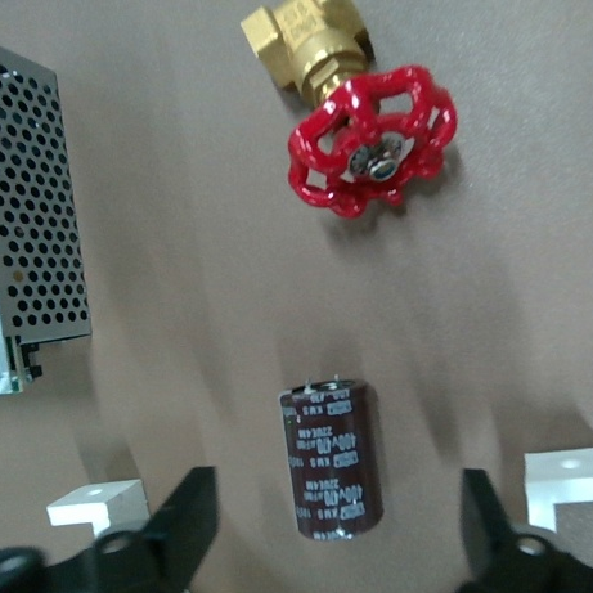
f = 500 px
After a 10 millimeters push forward along its pointing axis, is the end effector still shy of the perforated metal box located at (19, 245)? Answer: Yes
Work out whether, in its camera frame, the gripper shifts up or down to point straight at the perforated metal box located at (19, 245). Tell me briefly. Answer: Up from the camera's view.
Determine the displacement, expressed in the gripper frame, that brings the fingertips to the dark capacitor located at (328, 457). Report lengths in mm. Reply in plain English. Answer: Should be 2 millimeters to the left, 19 millimeters up and 9 millimeters back.
The red handwheel located at (373, 140) sideways from the fingers: how far in mm? Answer in a sentence. Answer: My estimate is 11 millimeters to the right.
My fingers vs the perforated metal box located at (19, 245): how far apart, left to right in mm? Answer in a sentence. Answer: That's 115 millimeters to the left.
